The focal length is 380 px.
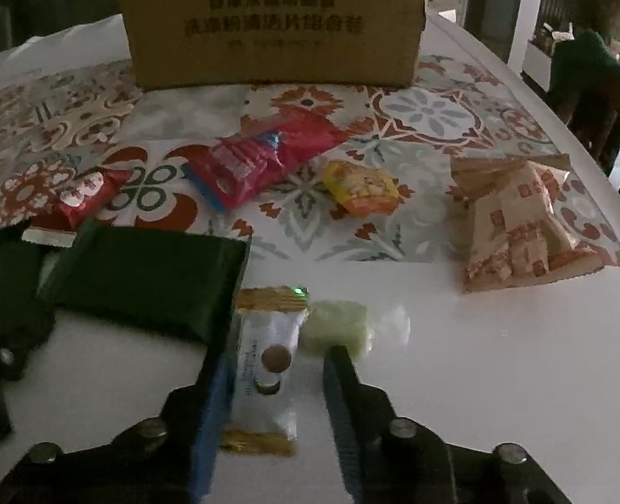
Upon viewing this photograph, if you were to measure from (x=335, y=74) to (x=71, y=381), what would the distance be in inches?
10.65

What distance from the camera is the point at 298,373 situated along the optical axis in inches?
5.00

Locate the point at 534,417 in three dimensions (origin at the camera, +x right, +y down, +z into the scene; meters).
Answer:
(0.087, 0.062, 0.115)

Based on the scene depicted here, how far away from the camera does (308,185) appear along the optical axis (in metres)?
0.195

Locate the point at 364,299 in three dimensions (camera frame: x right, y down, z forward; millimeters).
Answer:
(22, 19, 150)

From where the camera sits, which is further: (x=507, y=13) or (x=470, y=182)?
(x=507, y=13)

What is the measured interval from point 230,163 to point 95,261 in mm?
82

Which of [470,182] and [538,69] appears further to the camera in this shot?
[538,69]

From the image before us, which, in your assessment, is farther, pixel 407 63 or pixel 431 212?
pixel 407 63

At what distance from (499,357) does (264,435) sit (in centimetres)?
9.4

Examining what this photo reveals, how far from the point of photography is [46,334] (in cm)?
12.6

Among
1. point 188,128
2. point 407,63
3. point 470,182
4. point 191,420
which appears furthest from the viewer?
point 407,63

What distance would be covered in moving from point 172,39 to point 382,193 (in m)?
0.209

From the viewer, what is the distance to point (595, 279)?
160mm

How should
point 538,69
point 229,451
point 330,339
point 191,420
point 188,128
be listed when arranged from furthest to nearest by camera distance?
point 538,69 → point 188,128 → point 330,339 → point 229,451 → point 191,420

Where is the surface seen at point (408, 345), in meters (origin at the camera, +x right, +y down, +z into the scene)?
(0.038, 0.035, 0.136)

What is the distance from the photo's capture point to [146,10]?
0.725 ft

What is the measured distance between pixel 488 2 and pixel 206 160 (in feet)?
11.091

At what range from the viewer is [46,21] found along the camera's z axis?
117.8cm

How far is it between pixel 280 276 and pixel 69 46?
564mm

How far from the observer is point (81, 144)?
228 millimetres

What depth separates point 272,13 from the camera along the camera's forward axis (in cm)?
23.2

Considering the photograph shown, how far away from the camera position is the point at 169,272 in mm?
140
